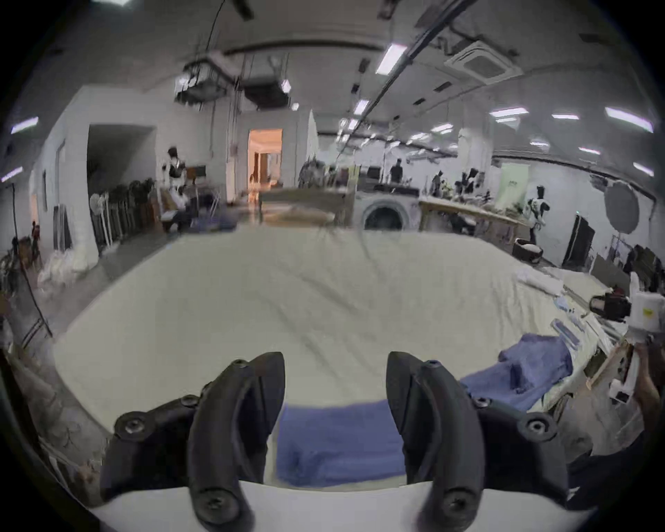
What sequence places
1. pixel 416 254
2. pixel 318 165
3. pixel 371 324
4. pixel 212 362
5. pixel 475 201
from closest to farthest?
pixel 212 362 → pixel 371 324 → pixel 416 254 → pixel 318 165 → pixel 475 201

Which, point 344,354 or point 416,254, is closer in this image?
point 344,354

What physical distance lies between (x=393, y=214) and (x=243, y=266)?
1438 millimetres

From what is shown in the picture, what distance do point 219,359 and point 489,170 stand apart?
26.818ft

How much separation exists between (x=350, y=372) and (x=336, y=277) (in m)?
0.327

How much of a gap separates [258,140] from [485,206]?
674.7 cm

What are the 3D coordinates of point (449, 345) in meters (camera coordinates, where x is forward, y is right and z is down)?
(0.372, 0.264, 0.179)

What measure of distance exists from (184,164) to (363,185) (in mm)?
3418

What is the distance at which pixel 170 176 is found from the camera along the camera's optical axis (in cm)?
246.2

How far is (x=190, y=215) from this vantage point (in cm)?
292.4

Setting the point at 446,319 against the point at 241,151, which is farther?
the point at 241,151

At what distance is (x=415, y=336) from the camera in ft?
1.322

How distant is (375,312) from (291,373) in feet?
0.823

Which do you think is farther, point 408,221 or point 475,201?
point 475,201

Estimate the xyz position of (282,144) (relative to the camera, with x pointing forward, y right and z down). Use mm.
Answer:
(5414, -1609, -3913)

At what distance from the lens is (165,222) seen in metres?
2.687

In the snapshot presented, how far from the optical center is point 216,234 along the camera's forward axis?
34.95 inches

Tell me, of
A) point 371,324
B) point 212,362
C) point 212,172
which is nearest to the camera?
point 212,362

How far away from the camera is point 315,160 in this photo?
1689 mm

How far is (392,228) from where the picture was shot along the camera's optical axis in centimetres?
175.3

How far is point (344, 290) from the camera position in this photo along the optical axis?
54.8 cm

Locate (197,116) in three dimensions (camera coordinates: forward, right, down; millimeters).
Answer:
(3703, -3922, -4335)

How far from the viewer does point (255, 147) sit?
5681mm
